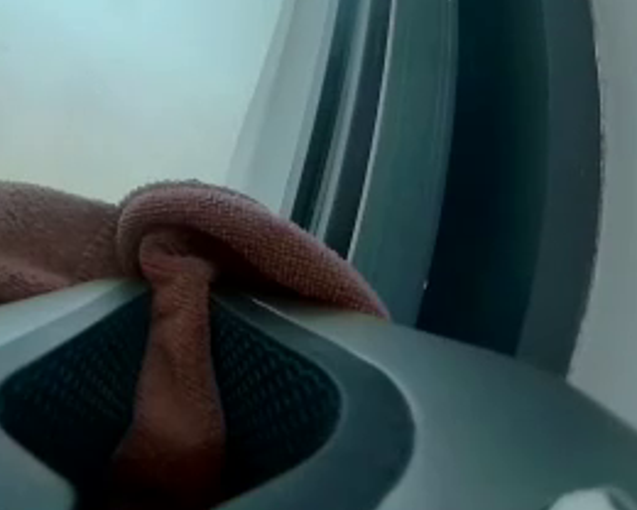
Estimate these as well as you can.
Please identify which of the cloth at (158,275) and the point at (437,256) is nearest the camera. cloth at (158,275)
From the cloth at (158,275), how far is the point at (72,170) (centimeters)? 8.1
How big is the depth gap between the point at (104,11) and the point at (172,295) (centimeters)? 2.2
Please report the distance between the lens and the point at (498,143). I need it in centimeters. 12.8
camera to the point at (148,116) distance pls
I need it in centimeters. 15.0
